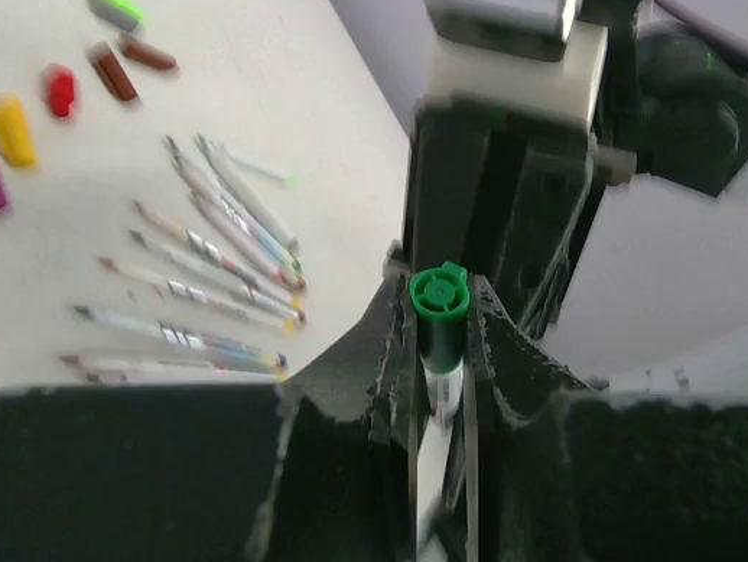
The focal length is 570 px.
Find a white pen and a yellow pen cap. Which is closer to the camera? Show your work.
White pen: pixel (217, 158), depth ≈ 42.7 cm
Yellow pen cap: pixel (7, 117), depth ≈ 30.2 cm
Comparison: 30.2 < 42.7
Closer to the camera: yellow pen cap
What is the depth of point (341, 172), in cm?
58.8
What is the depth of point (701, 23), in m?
0.68
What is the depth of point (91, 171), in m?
0.34
